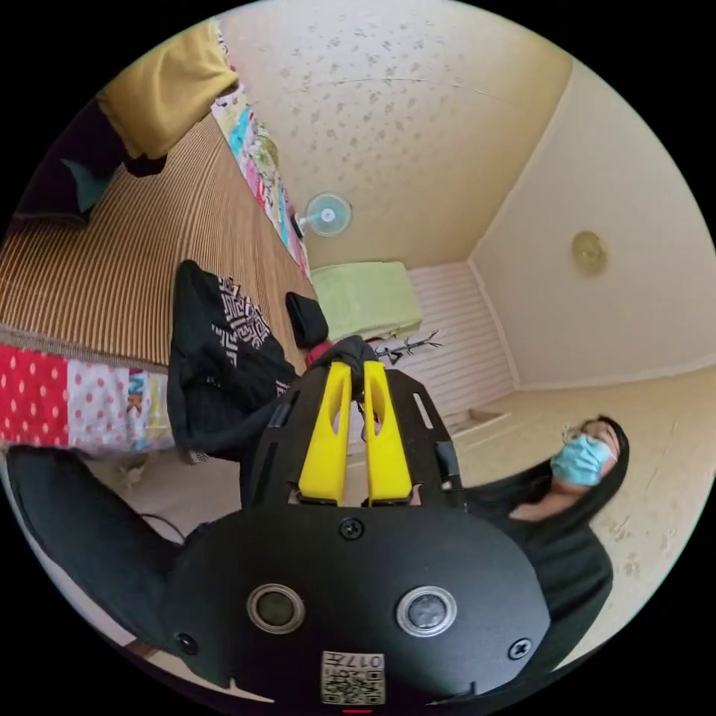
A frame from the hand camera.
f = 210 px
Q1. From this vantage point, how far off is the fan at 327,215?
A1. 1.493 m

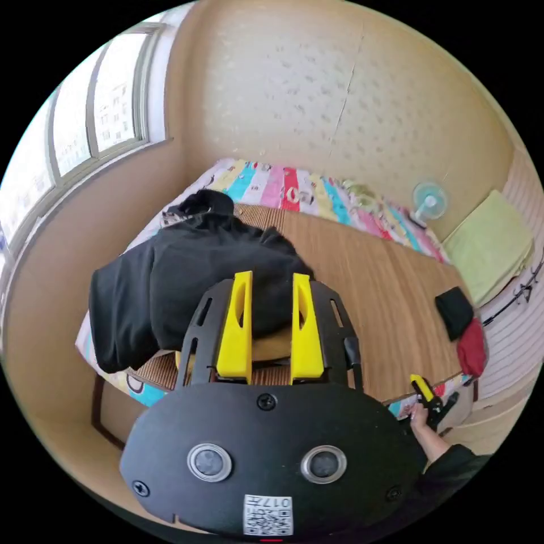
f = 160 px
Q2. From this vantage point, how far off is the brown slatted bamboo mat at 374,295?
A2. 0.581 m

